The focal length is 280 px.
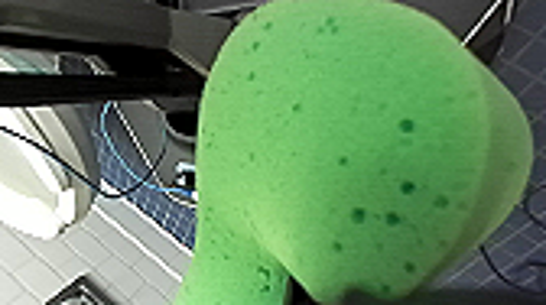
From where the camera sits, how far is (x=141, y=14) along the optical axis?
8.20 inches

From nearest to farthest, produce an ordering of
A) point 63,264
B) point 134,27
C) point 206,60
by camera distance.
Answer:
point 134,27
point 206,60
point 63,264

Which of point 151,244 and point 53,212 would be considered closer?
point 53,212

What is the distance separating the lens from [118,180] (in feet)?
3.467

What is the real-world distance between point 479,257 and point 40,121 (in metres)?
0.947

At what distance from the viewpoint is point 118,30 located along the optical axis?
197 millimetres

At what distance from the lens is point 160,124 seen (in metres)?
0.489

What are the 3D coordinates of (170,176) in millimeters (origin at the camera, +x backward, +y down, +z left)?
(-524, 40, 175)

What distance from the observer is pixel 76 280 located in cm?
91.4

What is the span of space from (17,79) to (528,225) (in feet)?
2.702

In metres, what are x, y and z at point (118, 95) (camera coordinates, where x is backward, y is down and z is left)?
(-0.215, -0.045, 0.111)

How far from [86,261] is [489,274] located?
1.181 meters

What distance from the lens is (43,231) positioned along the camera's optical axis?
0.610 m

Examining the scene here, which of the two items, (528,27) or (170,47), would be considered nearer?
(170,47)

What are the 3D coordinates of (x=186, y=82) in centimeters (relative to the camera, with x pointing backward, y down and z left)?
(-27.3, -7.0, 7.5)

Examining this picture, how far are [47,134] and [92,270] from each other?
65.8cm

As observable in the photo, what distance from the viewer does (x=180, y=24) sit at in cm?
24.0

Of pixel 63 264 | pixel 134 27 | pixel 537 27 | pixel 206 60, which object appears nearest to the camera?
pixel 134 27

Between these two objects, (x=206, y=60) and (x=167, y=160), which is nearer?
(x=206, y=60)

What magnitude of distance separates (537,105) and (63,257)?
1.349 meters

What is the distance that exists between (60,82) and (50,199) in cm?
59.1

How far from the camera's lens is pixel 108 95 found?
208 millimetres

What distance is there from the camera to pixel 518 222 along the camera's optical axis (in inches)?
23.08
